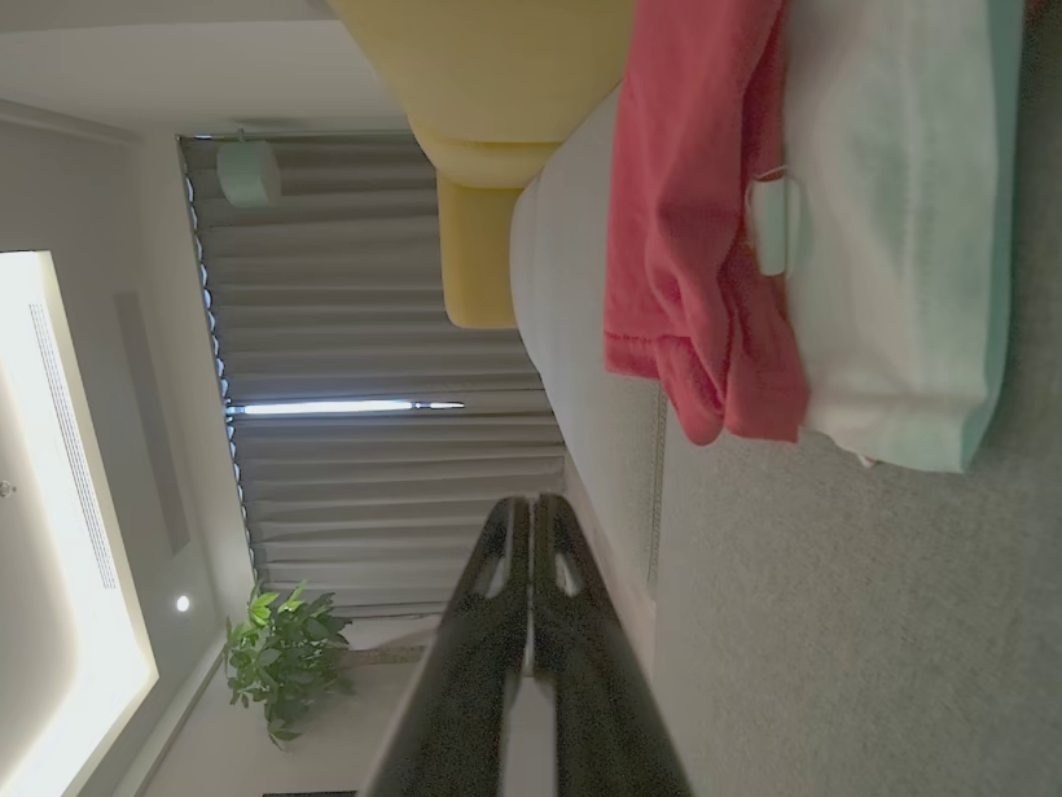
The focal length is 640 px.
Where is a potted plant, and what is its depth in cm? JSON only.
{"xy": [285, 644], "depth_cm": 331.3}
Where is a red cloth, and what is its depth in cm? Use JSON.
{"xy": [700, 337], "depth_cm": 18.2}
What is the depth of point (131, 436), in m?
3.292
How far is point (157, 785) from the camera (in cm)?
303.1
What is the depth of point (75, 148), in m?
2.814
